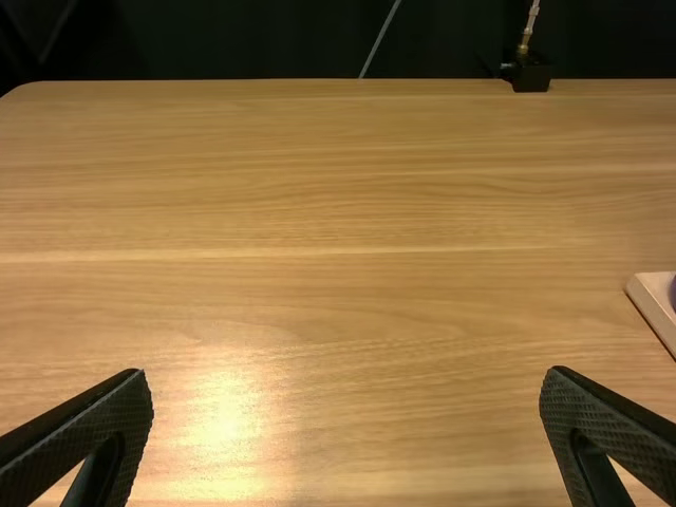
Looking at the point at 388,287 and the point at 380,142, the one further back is the point at 380,142.
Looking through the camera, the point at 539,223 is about 33.9 centimeters away.
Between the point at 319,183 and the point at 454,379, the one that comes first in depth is the point at 454,379.
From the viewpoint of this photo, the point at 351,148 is 42.8 centimeters away.
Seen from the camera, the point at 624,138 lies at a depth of 45.3 centimeters.
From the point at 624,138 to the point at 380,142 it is 27.3 centimeters.
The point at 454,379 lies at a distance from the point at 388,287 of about 7.7 centimeters.
